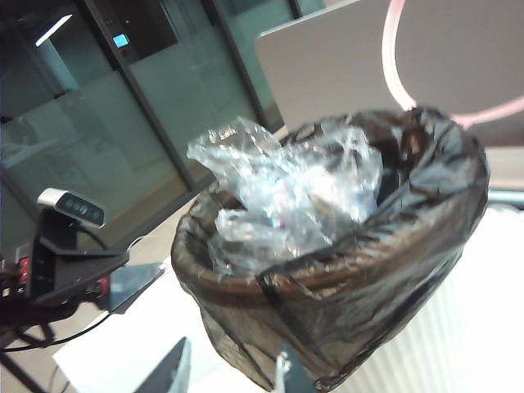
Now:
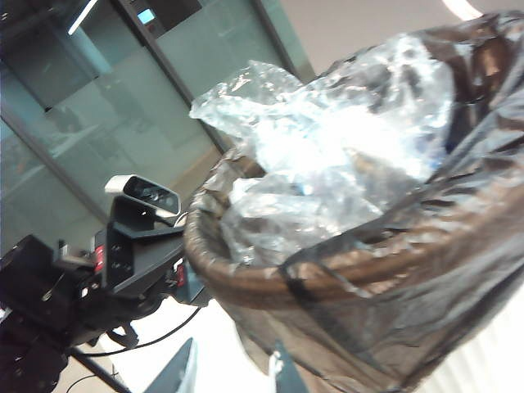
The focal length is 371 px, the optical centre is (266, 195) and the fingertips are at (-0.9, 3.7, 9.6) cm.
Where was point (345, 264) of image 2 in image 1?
[304, 275]
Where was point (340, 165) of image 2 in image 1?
[305, 207]
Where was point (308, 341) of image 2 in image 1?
[272, 335]
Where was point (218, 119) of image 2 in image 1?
[208, 160]
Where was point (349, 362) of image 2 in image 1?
[302, 352]
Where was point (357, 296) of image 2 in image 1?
[312, 299]
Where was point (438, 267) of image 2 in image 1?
[366, 280]
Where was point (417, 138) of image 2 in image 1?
[358, 194]
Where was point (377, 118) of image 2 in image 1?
[333, 177]
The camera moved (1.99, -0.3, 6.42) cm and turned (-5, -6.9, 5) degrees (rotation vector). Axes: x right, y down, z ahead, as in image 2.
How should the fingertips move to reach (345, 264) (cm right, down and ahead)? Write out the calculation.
Match in image 1: (304, 275)
Lens distortion: small
Without the rotation = (304, 275) rotated by (5, 6.9, -5) degrees = (355, 237)
Parallax in y = 237 − 264 = -27 px
Pixels from centre = 237 − 195 = 42 px
Depth = (focal length × move down − pixels from centre × move ahead) / parallax = (371 × (-0.3) − 42 × 6.42) / (-27) = (-111.3 − 269.64) / (-27) = -380.94 / (-27) = 14.1 cm
Right of the camera = (x − centre x) × depth / focal length = (345 − 266) × 14.1 / 371 = 3.0 cm
Down from the camera = (y − centre y) × depth / focal length = (264 − 195) × 14.1 / 371 = 2.6 cm
From the fingertips = (right, down, depth) − fingertips = (3.0, 2.6, 14.1) − (-0.9, 3.7, 9.6) = (3.9, -1.1, 4.5) cm
Between the fingers? no
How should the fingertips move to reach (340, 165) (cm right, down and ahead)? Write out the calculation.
Match in image 1: (305, 207)
Lens distortion: small
Without the rotation = (305, 207) rotated by (5, 6.9, -5) degrees = (351, 169)
Parallax in x = 351 − 340 = 11 px
Pixels from centre = 351 − 266 = 85 px
Depth = (focal length × move right − pixels from centre × move ahead) / parallax = (371 × 1.99 − 85 × 6.42) / 11 = (738.29 − 545.7) / 11 = 192.59 / 11 = 17.5 cm
Right of the camera = (x − centre x) × depth / focal length = (340 − 266) × 17.5 / 371 = 3.5 cm
Down from the camera = (y − centre y) × depth / focal length = (165 − 195) × 17.5 / 371 = -1.4 cm
From the fingertips = (right, down, depth) − fingertips = (3.5, -1.4, 17.5) − (-0.9, 3.7, 9.6) = (4.4, -5.1, 7.9) cm
Between the fingers? no
